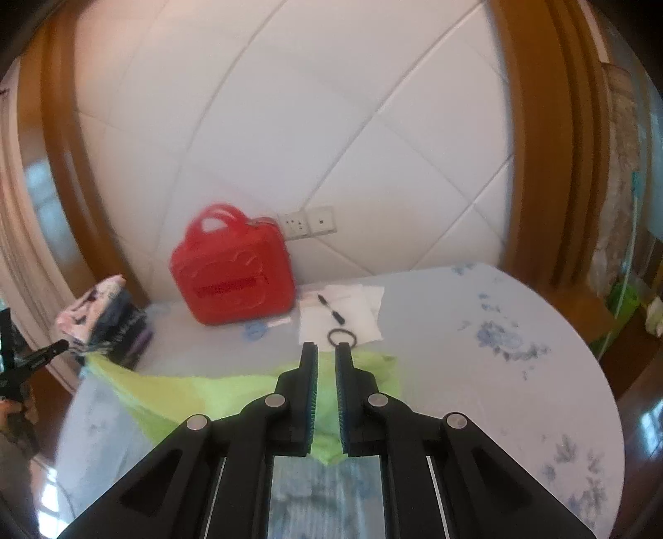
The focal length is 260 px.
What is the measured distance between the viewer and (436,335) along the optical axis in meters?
0.499

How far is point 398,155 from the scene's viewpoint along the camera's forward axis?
686 mm

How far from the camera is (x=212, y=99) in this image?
59.2 cm

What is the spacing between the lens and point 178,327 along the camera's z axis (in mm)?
705

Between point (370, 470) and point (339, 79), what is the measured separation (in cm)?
90.4

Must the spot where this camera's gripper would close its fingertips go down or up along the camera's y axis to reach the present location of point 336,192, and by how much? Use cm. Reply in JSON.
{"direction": "up", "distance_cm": 30.5}

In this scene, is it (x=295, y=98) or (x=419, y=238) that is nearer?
(x=295, y=98)

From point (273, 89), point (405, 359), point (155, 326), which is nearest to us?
point (405, 359)

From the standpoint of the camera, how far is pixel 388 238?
0.835 meters

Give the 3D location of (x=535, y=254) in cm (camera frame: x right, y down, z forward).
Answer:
(79.2, -9.1, 70.5)

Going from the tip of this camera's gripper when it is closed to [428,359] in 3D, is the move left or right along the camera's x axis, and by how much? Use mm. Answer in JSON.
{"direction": "right", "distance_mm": 208}

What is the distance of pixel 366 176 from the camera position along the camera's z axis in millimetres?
727

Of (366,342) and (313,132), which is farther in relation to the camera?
(313,132)

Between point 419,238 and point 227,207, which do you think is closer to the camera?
point 227,207

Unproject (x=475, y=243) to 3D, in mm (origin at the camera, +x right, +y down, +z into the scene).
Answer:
(572, -134, 826)

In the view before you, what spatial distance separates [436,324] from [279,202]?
583 mm

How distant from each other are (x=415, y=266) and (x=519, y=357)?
1.787ft

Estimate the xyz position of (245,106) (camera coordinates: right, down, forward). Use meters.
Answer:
(-0.233, -0.516, 0.611)

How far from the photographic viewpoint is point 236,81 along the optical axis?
0.563 metres

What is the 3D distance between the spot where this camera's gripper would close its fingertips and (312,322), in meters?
0.493

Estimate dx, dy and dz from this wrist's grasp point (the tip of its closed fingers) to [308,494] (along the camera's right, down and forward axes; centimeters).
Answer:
(-2.3, 29.8, 16.3)

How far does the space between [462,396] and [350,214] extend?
617mm

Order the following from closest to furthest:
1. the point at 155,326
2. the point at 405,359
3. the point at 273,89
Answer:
the point at 405,359, the point at 273,89, the point at 155,326

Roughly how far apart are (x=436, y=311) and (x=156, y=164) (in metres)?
0.992

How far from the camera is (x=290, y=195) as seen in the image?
768mm

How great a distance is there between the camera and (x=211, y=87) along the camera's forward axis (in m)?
0.568

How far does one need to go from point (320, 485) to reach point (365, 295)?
463 mm
